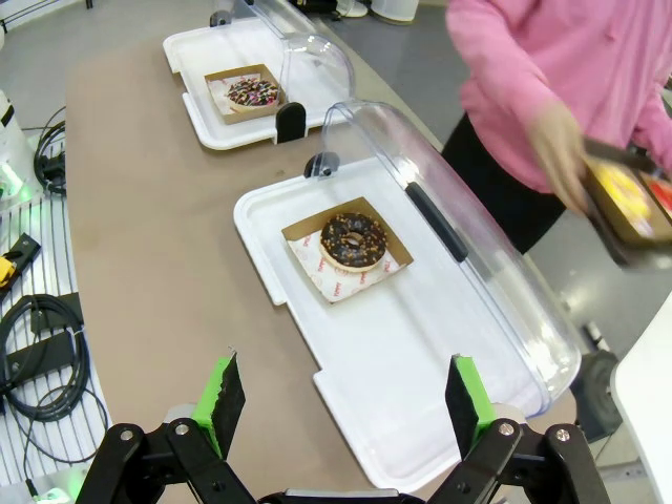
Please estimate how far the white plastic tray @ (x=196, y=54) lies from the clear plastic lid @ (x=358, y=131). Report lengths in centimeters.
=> 58
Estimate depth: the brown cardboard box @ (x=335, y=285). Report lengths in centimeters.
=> 51
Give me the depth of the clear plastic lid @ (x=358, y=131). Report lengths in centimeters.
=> 42
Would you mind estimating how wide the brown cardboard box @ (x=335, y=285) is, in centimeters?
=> 14
